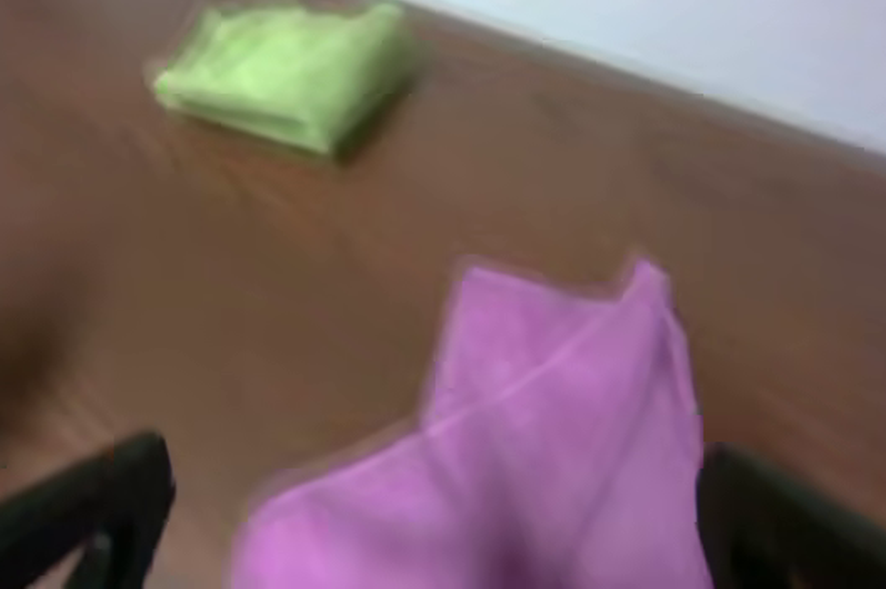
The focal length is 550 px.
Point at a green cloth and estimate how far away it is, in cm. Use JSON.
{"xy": [285, 71], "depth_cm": 42.4}
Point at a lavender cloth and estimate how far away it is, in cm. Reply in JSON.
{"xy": [530, 496], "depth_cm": 26.0}
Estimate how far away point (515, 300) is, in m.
0.342
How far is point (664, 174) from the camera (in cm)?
43.7
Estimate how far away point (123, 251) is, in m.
0.357
